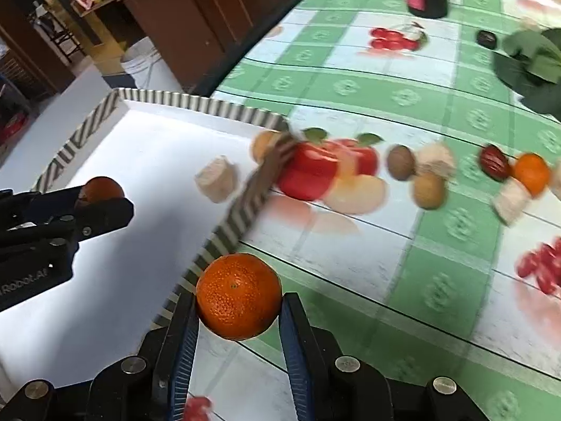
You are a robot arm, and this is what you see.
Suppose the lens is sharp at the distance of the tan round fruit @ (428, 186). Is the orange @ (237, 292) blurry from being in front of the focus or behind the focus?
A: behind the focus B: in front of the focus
B

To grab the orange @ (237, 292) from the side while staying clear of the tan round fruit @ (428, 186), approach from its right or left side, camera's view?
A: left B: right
A

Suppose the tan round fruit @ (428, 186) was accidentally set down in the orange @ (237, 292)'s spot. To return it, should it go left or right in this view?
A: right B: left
A

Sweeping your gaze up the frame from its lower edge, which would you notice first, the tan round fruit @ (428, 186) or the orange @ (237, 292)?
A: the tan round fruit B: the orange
B

